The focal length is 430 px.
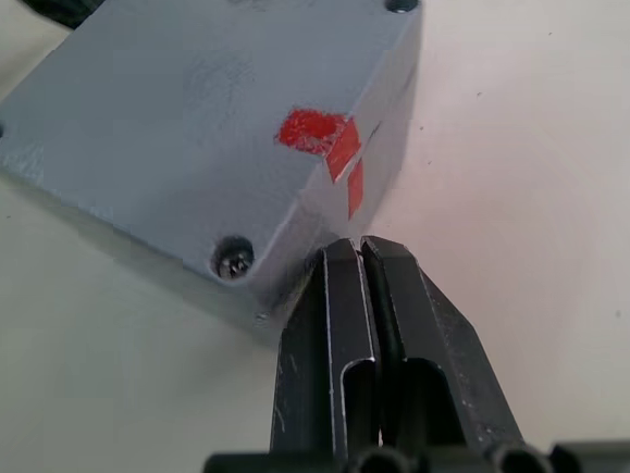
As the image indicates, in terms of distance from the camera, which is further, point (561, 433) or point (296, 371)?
point (561, 433)

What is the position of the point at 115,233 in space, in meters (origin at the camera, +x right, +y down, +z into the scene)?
(-0.035, -0.001, 0.076)

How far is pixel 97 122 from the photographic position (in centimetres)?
8.5

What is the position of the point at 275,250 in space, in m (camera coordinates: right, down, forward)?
(-0.006, 0.002, 0.071)

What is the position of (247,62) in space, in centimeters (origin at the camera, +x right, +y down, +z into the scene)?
(-1.4, -3.5, 8.7)

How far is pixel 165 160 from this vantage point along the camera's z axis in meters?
0.08

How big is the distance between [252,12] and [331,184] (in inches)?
1.72

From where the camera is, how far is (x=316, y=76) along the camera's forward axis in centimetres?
8.2

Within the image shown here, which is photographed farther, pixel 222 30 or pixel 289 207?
pixel 222 30

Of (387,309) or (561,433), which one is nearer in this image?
(387,309)

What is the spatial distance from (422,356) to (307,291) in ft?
0.09

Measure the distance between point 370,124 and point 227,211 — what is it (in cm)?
3.6

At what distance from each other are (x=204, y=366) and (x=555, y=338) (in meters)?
0.09

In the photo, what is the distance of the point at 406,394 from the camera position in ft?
0.21

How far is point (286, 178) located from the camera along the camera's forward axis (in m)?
0.07

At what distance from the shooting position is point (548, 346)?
0.10 metres

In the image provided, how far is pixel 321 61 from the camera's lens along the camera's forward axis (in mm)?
83

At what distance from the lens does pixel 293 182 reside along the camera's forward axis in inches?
2.86

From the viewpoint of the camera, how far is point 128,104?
8.7 cm

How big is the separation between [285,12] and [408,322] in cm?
6.9

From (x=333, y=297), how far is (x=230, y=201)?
24 mm
